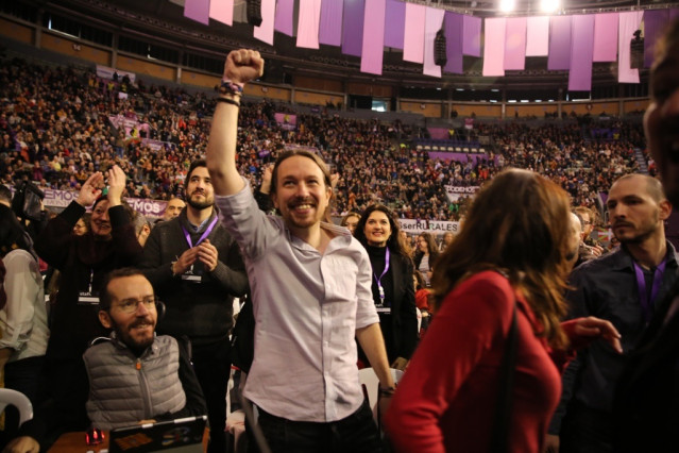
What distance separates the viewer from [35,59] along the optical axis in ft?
72.4

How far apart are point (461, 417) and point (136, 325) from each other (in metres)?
1.78

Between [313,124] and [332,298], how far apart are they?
93.5 feet

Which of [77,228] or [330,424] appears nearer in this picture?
[330,424]

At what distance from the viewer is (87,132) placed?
18203 mm

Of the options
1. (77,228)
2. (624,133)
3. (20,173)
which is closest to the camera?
(77,228)

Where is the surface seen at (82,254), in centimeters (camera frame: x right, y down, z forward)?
(-163, 18, 296)

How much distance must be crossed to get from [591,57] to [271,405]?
2186 cm

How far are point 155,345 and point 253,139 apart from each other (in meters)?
23.5

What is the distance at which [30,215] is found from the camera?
155 inches

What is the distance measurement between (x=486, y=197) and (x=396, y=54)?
33153 millimetres

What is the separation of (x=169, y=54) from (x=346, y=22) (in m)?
15.0

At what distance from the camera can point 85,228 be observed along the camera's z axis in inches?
143

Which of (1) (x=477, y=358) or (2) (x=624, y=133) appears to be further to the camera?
(2) (x=624, y=133)

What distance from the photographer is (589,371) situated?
7.04 ft

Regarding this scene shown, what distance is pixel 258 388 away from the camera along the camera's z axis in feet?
5.18

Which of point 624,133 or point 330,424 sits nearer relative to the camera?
point 330,424

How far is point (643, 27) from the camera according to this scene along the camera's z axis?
746 inches

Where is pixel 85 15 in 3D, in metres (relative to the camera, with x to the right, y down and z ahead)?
(-13.34, -11.08, 24.56)

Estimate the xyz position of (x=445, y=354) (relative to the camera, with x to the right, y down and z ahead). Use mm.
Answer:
(221, 266, 972)

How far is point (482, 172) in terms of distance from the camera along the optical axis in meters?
26.8

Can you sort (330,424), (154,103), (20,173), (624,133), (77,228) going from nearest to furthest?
1. (330,424)
2. (77,228)
3. (20,173)
4. (154,103)
5. (624,133)

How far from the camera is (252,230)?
154 centimetres
